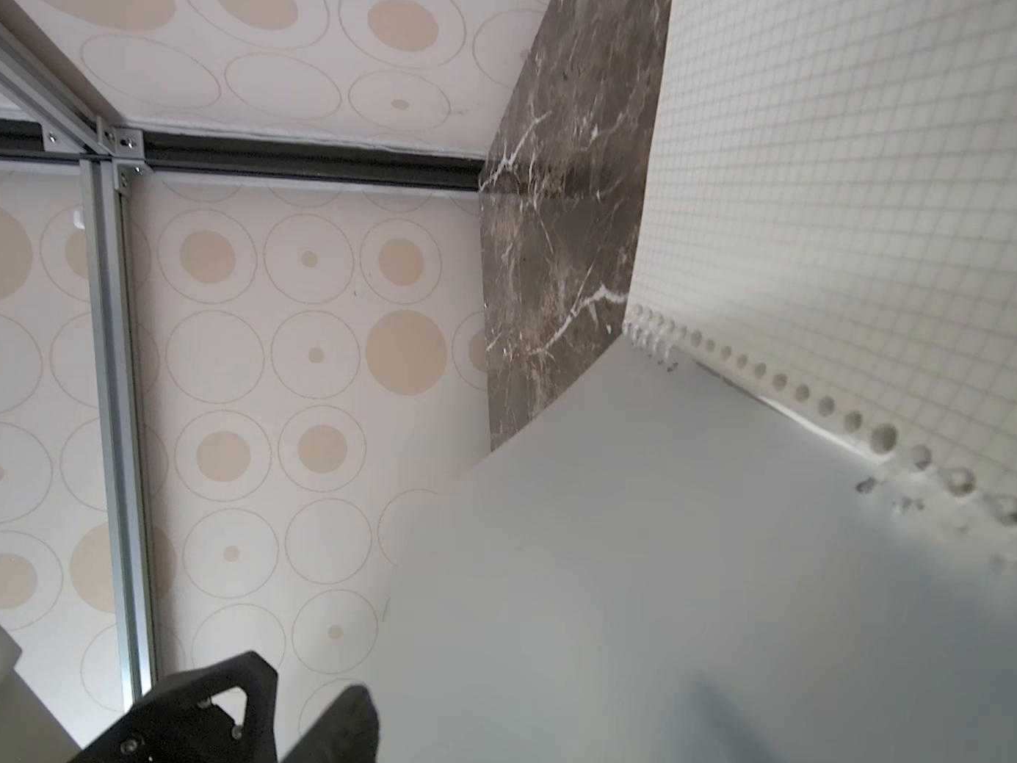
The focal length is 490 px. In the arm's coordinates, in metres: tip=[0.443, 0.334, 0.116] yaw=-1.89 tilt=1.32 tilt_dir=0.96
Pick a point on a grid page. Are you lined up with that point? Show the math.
Grid page: at (940, 233)
Spot straight below the gripper: (921, 630)
Error right in the picture ~ -0.008 m (as if seen from straight overhead; perspective puts the point's pixel right of the landing spot)
Error up in the picture ~ 0.087 m
Picture right, in the arm's axes = (cos(yaw), sin(yaw)) = (cos(-1.89), sin(-1.89)) = (-0.314, -0.949)
Picture up, in the arm's axes = (-sin(yaw), cos(yaw)) = (0.949, -0.314)
Move = error right * picture right + error up * picture up = -0.008 * (-0.314, -0.949) + 0.087 * (0.949, -0.314) = (0.085, -0.020) m
New position = tip + move = (0.443, 0.334) + (0.085, -0.020) = (0.528, 0.314) m
Length of the move = sqrt(0.085**2 + (-0.020)**2) = 0.087 m
Lined up (within 0.02 m)? 0.087 >= 0.02, so no
